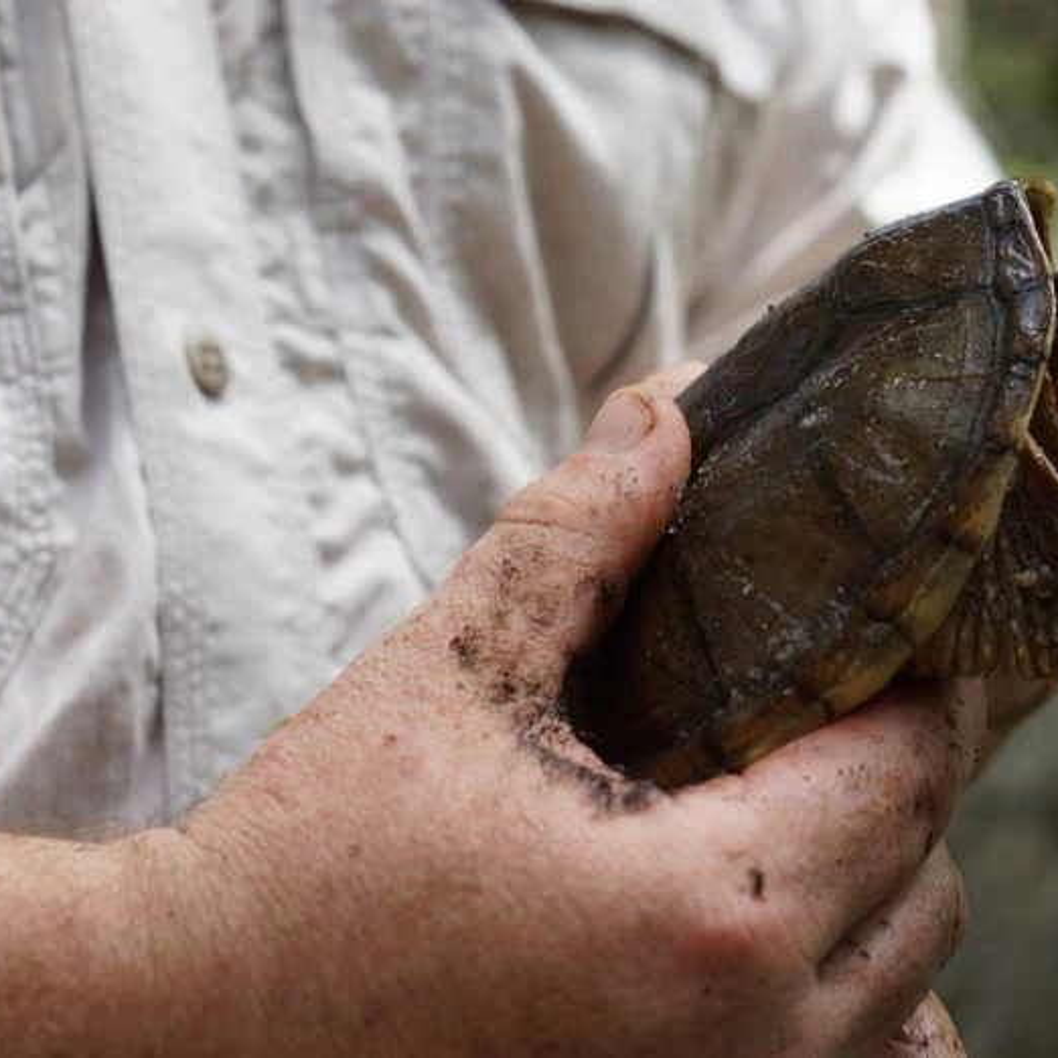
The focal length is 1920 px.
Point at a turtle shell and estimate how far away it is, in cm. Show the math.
Position in the image: (832, 493)
Endpoints: (641, 777), (1038, 185)
Size in pixels = √((1038 - 641)² + (777 - 185)²) = 713 px
True size ≈ 10.3 cm
Distance = focal length · true size / size in pixels = 1920 · 10.3 / 713 = 27.7 cm
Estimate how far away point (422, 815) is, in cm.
24.0
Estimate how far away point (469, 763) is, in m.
0.244
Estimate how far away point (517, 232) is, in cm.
34.2
